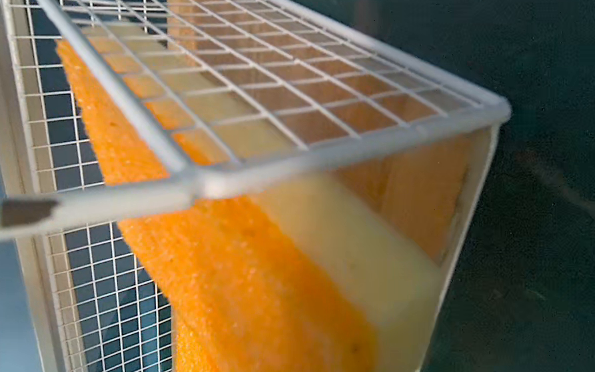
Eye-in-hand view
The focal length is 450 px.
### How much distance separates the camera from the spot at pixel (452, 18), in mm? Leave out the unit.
116

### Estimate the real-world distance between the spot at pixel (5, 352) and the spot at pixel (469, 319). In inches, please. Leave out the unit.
15.2

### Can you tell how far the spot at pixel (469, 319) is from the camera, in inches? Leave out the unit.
5.1

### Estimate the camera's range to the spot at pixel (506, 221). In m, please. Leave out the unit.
0.113

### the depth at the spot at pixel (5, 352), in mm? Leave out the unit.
374

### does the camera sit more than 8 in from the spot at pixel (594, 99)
No

